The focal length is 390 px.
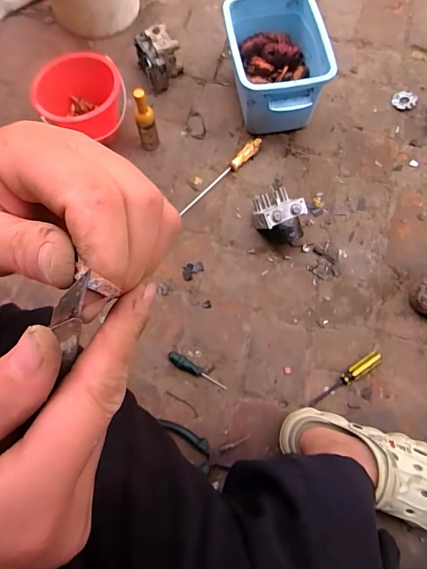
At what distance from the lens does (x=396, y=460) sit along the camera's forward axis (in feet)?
1.766

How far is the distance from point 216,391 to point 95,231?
2.082 ft

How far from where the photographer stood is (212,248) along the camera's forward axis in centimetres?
81.4

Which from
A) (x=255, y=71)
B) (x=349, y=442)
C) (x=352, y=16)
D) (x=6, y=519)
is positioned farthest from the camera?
(x=352, y=16)

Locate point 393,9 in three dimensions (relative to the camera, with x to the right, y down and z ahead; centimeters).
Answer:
(46.8, -71.7, 101.8)

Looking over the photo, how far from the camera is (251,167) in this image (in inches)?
34.40

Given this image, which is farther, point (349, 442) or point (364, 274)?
point (364, 274)

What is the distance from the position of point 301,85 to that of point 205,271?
1.325 feet

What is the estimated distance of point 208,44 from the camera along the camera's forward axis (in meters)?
1.004

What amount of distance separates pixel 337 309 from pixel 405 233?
8.56 inches

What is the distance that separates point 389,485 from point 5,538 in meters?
0.526

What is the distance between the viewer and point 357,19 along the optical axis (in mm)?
1014

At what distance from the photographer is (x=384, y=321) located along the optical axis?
75.2 cm

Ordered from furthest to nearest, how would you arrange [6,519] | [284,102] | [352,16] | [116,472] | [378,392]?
[352,16] > [284,102] > [378,392] > [116,472] > [6,519]

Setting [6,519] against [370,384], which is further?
[370,384]

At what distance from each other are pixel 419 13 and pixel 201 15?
1.844 ft

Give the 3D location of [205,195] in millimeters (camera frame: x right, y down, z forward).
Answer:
(-19, -196, 861)

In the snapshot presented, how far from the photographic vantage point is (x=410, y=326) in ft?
2.427

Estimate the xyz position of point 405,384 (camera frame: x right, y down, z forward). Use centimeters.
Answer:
(34.4, 18.0, 70.3)

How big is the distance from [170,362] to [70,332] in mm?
617

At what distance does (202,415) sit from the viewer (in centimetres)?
70.5

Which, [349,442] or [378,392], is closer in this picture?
[349,442]

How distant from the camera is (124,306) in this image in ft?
0.479
